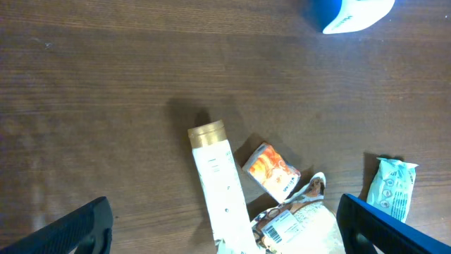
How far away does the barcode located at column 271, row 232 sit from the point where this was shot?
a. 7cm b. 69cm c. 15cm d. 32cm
d. 32cm
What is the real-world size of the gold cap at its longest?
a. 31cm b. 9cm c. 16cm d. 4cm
d. 4cm
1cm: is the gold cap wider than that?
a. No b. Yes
b. Yes
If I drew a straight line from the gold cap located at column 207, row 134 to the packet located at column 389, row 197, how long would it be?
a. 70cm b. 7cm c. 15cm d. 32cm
d. 32cm
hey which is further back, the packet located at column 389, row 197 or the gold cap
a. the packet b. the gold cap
a. the packet
